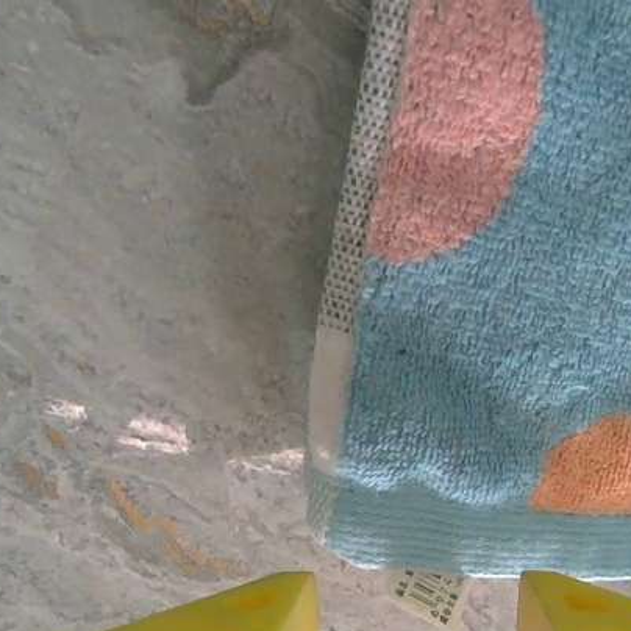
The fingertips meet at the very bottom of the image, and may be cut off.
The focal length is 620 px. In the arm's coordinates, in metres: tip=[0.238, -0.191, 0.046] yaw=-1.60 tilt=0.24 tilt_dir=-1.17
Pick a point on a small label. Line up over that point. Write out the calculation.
Small label: pixel (428, 594)
Where the gripper would land: (391, 525)
Gap right in the picture ~ 0.010 m
Gap up in the picture ~ -0.025 m
Picture right, in the arm's axes = (cos(yaw), sin(yaw)) = (cos(-1.60), sin(-1.60)) = (-0.029, -1.000)
Picture up, in the arm's axes = (-sin(yaw), cos(yaw)) = (1.000, -0.029)
Move = gap right * picture right + gap up * picture up = 0.010 * (-0.029, -1.000) + (-0.025) * (1.000, -0.029) = (-0.025, -0.009) m
New position = tip + move = (0.238, -0.191) + (-0.025, -0.009) = (0.213, -0.200) m
Length of the move = sqrt((-0.025)**2 + (-0.009)**2) = 0.027 m
Lined up to begin with (within 0.02 m)? 0.027 >= 0.02, so no
